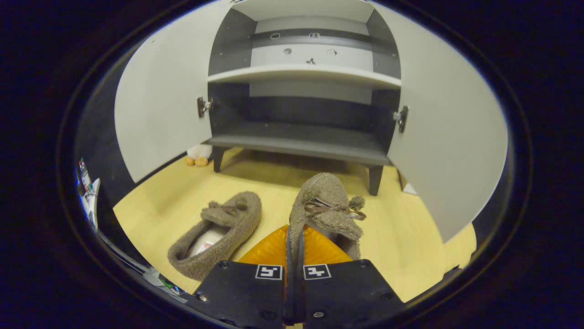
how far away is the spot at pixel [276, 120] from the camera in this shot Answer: Approximately 54.8 centimeters
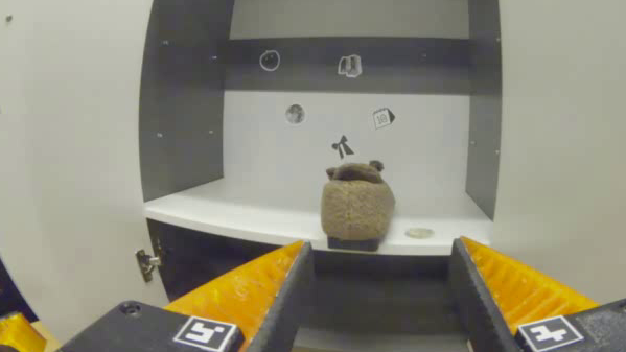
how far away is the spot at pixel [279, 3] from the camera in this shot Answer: Approximately 58.6 centimeters
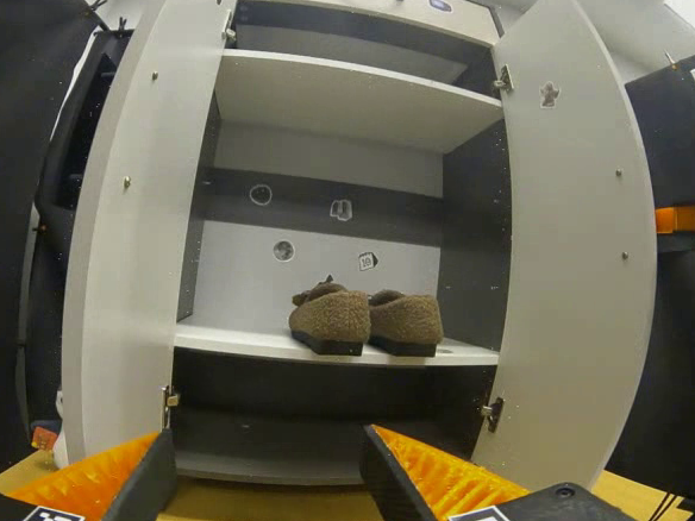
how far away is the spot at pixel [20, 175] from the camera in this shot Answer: Approximately 70.1 centimeters
